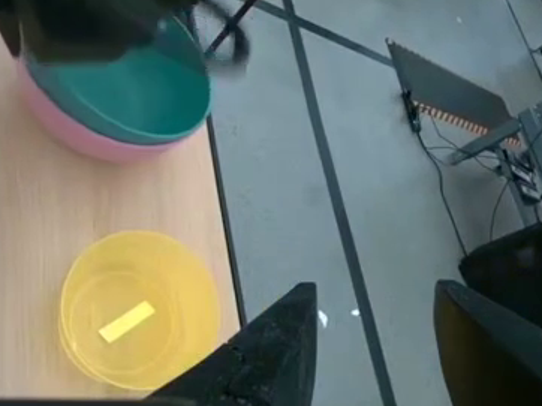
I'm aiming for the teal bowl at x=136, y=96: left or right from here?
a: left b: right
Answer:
a: left
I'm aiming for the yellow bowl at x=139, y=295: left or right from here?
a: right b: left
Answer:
b: left
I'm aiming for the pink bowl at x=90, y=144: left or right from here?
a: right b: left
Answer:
b: left
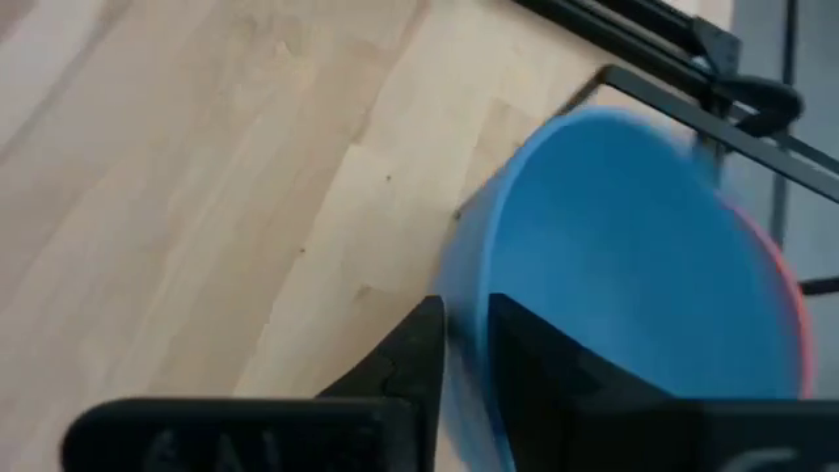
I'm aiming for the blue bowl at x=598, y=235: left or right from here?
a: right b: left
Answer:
a: right
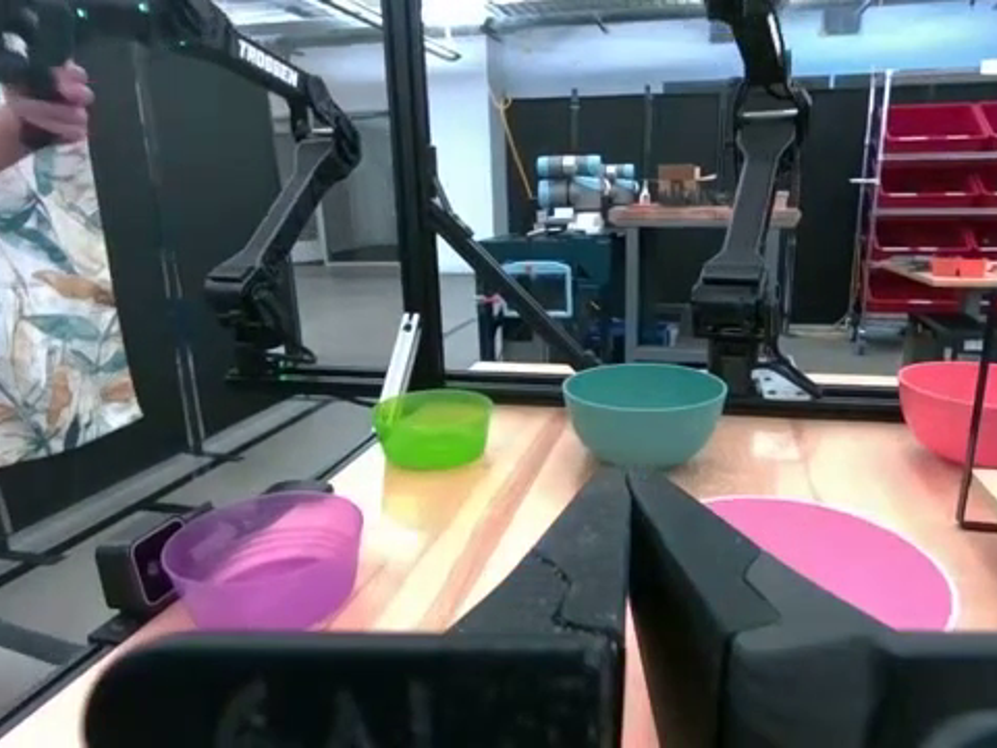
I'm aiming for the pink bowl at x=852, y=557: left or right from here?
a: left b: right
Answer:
b: right
